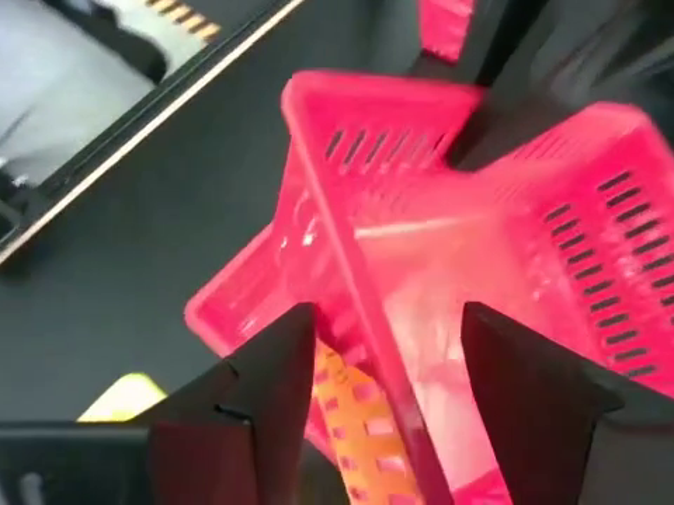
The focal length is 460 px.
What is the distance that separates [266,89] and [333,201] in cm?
28.3

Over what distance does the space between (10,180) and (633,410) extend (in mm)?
339

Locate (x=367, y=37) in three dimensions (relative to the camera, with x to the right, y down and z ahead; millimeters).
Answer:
(25, -177, 374)

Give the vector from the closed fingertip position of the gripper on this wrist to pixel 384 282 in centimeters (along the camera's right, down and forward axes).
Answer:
(0.1, -0.8, 5.8)

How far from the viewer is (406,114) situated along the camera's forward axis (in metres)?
0.12

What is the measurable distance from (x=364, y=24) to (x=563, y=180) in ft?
0.80

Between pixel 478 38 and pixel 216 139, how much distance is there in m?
0.25

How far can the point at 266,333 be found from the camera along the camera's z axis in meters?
0.09

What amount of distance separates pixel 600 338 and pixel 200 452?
22.1 centimetres

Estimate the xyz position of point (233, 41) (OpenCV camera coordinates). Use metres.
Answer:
(-0.082, -0.168, 0.367)

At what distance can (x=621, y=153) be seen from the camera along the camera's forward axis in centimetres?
19.8

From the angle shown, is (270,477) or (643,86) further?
(643,86)

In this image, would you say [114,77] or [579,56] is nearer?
[579,56]

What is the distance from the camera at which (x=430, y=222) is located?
0.617 ft

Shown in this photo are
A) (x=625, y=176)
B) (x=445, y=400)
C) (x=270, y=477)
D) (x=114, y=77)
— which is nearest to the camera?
(x=270, y=477)

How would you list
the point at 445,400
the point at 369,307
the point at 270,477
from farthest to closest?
the point at 445,400, the point at 369,307, the point at 270,477

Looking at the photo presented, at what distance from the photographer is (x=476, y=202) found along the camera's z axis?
0.643 ft

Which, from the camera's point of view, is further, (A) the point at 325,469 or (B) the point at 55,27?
(B) the point at 55,27

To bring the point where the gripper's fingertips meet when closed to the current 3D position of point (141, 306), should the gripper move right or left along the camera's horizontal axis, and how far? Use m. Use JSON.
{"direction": "left", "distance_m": 0.137}

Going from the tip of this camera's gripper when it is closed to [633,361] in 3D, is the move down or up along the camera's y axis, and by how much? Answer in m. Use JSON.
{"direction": "down", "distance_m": 0.032}

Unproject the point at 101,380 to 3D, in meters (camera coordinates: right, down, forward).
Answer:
(-0.136, 0.075, 0.271)

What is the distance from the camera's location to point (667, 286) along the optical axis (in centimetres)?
19.2

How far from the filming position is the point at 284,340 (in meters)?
0.09

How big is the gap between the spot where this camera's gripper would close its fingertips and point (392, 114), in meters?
0.06

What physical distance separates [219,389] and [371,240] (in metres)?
0.11

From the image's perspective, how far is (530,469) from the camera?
0.07 meters

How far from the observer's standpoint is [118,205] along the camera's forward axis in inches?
12.32
